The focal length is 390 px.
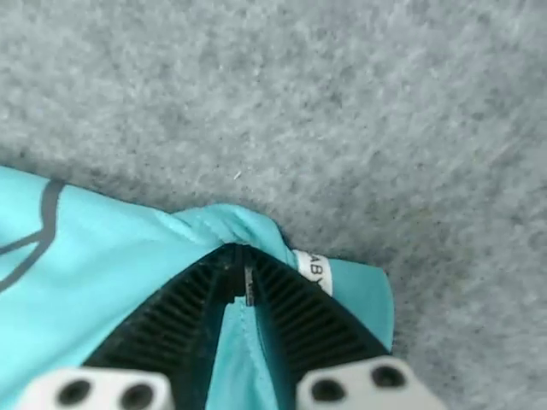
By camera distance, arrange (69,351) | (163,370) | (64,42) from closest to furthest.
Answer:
(163,370) < (64,42) < (69,351)

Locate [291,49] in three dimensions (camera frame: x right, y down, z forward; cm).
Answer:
(0.6, -3.8, 9.9)

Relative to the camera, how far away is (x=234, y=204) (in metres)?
0.118

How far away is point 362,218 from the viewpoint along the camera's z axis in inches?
4.64

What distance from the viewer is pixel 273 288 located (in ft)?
0.350

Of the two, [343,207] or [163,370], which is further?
[343,207]

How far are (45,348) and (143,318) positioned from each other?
5.6cm

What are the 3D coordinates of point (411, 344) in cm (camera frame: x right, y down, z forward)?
(5.0, 5.1, 13.6)

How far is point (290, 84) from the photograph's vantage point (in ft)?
0.338

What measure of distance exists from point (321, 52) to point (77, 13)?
63mm

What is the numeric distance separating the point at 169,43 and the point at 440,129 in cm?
7.6

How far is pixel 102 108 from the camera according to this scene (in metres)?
0.109

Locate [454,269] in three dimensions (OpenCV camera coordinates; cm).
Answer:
(5.9, 2.2, 12.4)

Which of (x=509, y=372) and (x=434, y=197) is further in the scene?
(x=509, y=372)

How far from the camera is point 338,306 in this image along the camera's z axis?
9.8cm

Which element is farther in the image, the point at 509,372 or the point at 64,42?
the point at 509,372

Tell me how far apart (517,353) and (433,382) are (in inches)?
1.20

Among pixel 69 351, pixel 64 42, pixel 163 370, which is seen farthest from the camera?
pixel 69 351

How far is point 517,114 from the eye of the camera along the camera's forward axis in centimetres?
10.3

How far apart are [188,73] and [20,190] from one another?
0.200 ft

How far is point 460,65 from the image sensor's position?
100 millimetres

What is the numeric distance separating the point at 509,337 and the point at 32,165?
16.6 centimetres

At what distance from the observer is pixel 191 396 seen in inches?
3.26
